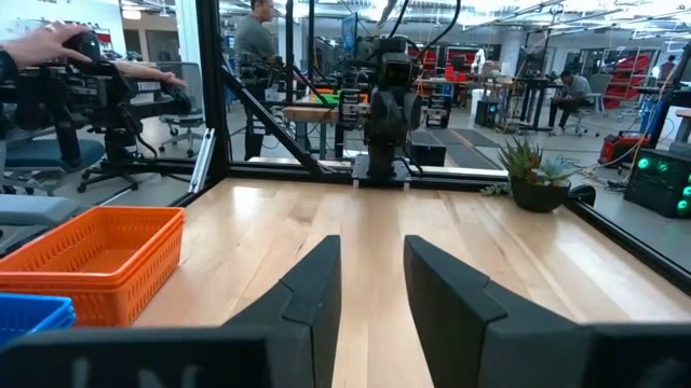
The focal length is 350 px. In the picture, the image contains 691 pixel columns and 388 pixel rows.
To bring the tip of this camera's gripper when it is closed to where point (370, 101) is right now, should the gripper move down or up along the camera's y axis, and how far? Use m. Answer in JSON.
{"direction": "up", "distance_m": 0.175}

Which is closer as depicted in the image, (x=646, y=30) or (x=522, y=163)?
(x=522, y=163)

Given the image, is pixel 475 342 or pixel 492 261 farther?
pixel 492 261

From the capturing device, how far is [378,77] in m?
0.602

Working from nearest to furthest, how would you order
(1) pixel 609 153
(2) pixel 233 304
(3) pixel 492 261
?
(2) pixel 233 304, (3) pixel 492 261, (1) pixel 609 153

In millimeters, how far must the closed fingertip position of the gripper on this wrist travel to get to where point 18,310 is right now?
329

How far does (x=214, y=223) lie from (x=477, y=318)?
21.78 inches

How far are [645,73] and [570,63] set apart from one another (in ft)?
2.491

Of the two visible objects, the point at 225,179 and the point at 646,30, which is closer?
the point at 225,179

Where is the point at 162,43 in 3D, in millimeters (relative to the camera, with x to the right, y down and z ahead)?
(-2043, -1709, 3897)

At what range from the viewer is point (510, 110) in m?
4.298

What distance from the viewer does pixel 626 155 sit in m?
3.498

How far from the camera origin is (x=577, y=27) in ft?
12.931

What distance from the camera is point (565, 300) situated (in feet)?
1.314

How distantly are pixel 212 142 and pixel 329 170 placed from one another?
0.265 m

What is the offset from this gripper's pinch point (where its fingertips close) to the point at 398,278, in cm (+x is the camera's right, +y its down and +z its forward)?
(5.7, 8.5, 32.5)

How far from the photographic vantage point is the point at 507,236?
560mm

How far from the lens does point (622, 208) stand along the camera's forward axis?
294.2 centimetres

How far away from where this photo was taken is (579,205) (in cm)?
66.8

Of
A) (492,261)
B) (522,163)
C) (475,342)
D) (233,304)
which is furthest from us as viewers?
(522,163)

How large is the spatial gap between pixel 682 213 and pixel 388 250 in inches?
137.22

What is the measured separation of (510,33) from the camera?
4106mm

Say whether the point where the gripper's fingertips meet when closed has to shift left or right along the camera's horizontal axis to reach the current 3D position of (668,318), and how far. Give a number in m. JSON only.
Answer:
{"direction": "right", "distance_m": 0.345}

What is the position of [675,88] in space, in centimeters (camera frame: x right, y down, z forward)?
(313.7, -101.0, 328.2)

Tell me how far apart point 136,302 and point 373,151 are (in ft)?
1.741

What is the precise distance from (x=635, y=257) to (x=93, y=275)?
2.243 feet

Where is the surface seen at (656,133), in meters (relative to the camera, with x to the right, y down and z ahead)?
(3.062, -0.610, 3.386)
